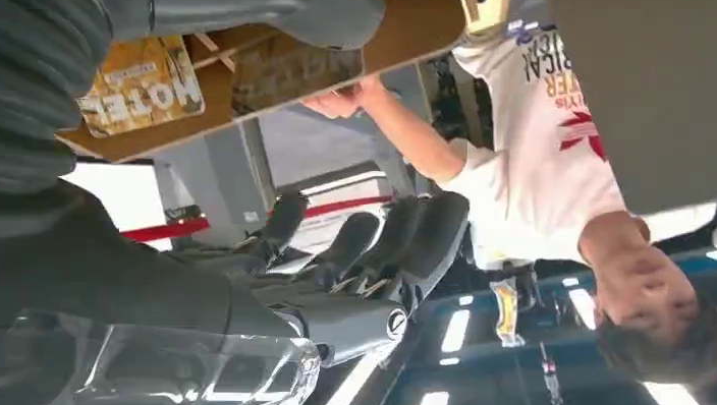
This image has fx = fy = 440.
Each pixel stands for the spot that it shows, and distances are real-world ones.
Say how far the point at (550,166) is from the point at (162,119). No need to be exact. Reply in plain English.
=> Looks like 32 inches.
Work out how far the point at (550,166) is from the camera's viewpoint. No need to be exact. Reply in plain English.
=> It's roughly 34 inches from the lens.
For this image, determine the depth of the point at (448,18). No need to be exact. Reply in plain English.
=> I'd estimate 7 inches.
